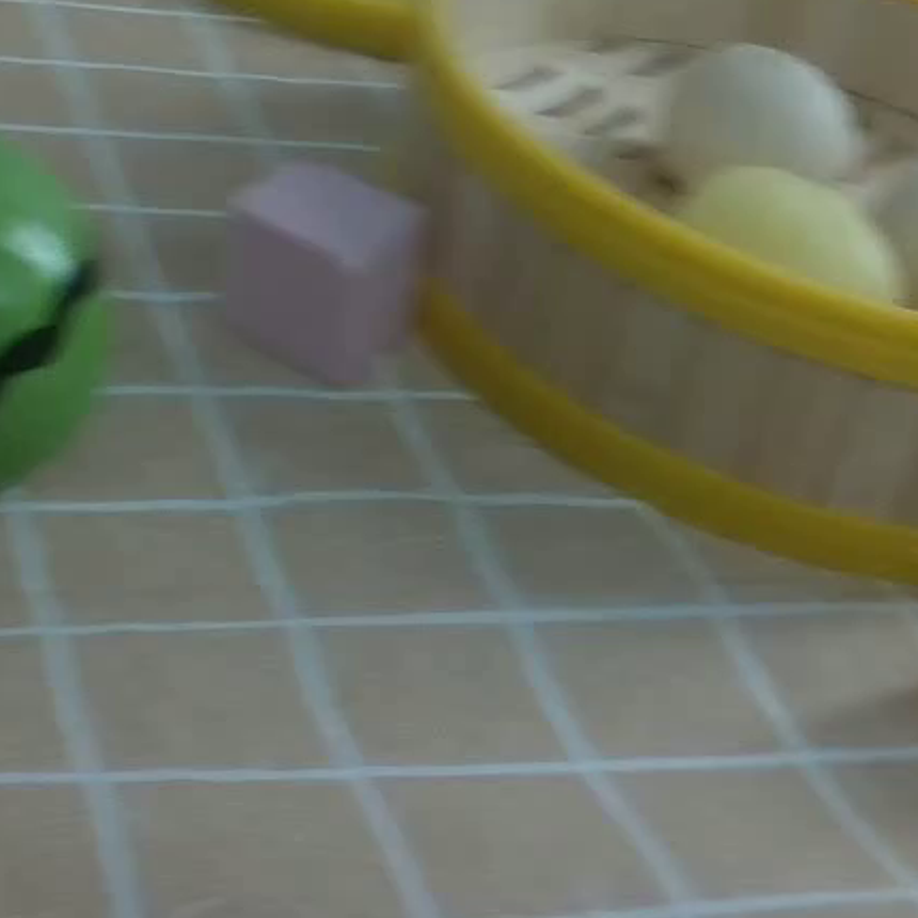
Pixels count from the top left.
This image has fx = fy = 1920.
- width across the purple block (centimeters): 5
